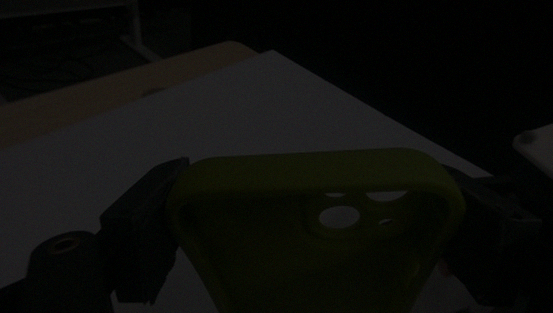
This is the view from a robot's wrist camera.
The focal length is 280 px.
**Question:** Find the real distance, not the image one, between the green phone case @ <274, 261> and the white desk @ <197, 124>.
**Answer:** That's roughly 0.29 m.

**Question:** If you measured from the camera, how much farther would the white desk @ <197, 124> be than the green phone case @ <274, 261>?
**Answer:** Approximately 0.26 m.

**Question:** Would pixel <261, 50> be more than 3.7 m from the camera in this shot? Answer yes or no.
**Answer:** No.

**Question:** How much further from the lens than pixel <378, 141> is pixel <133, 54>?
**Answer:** I'd say 1.25 m.

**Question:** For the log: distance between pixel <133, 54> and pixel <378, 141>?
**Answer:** Around 1.71 m.

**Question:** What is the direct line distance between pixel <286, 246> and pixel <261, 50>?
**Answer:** It comes to 1.59 m.

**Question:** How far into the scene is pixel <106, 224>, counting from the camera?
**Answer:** It's 0.06 m away.

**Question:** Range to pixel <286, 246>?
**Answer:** It's about 0.09 m away.

